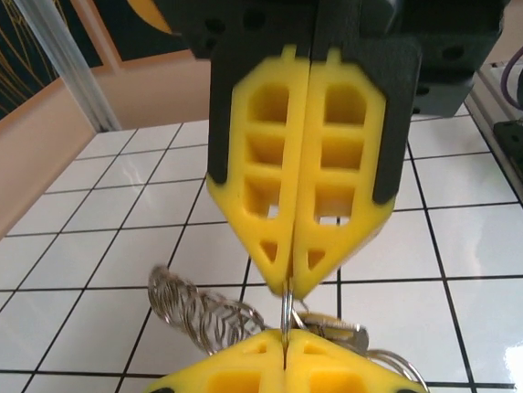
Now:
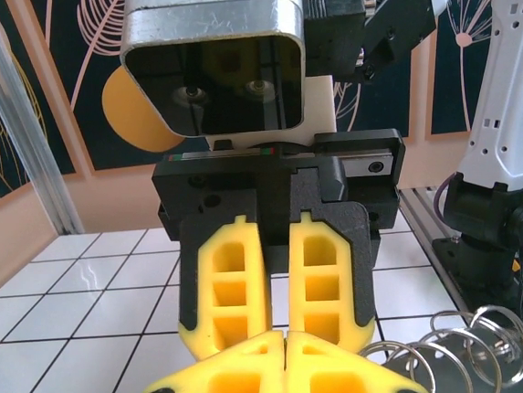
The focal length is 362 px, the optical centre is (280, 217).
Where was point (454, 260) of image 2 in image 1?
[518, 146]
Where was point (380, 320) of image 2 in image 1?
[428, 209]
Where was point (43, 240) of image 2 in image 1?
[83, 139]
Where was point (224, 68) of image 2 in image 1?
moved
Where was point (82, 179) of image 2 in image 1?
[111, 72]
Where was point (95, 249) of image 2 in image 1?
[133, 144]
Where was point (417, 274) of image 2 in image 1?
[471, 162]
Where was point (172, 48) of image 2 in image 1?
moved
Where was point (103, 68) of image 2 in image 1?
out of view
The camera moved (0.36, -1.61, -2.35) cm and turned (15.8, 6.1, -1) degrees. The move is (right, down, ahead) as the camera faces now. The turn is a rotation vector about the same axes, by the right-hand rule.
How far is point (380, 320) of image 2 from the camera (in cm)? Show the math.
Same point in image 1: (428, 209)
Lens distortion: small
Corrected for the turn = (428, 209) rotated by (-15.8, -6.1, 1) degrees = (388, 312)
Disparity in x = 388 - 380 = 8 px, too small to triangulate
Depth by eye ~ 43.7 cm
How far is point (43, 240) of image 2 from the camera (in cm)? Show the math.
Same point in image 1: (83, 139)
Lens distortion: small
Corrected for the turn = (83, 139) rotated by (-15.8, -6.1, 1) degrees = (36, 234)
Disparity in x = 36 - 43 = -7 px, too small to triangulate
Depth by eye ~ 75.2 cm
